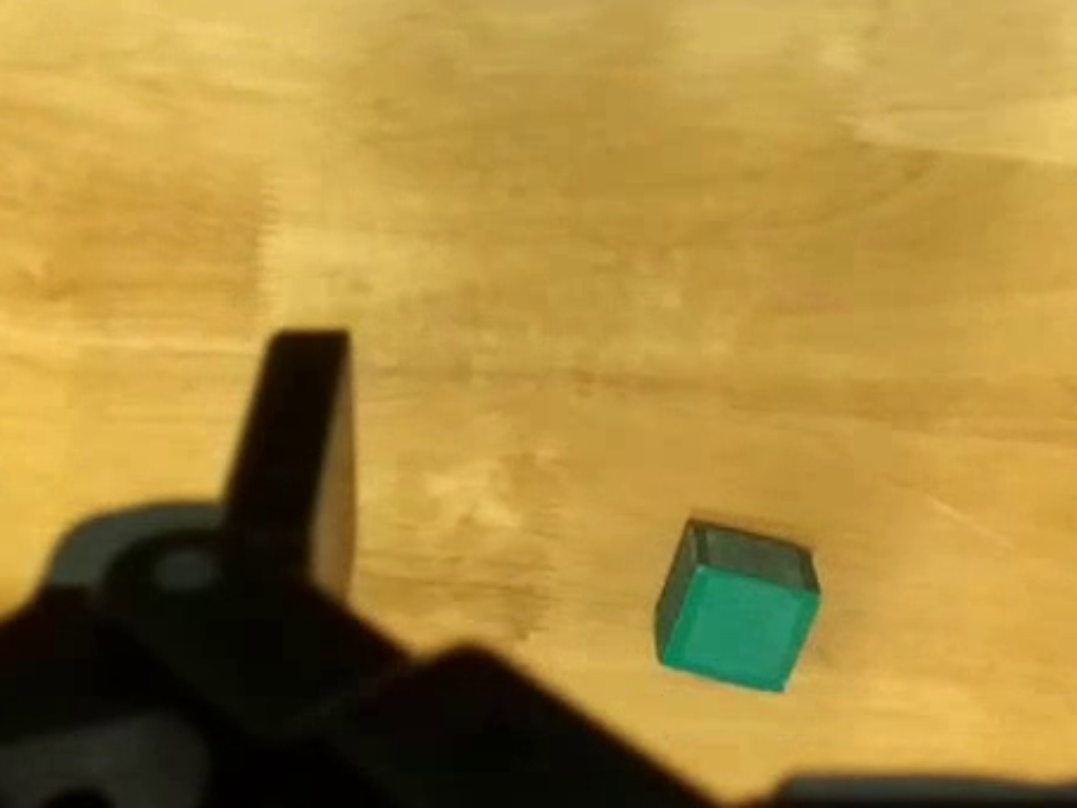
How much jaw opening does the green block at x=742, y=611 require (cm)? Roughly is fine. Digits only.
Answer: 4
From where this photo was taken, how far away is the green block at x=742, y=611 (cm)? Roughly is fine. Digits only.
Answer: 45
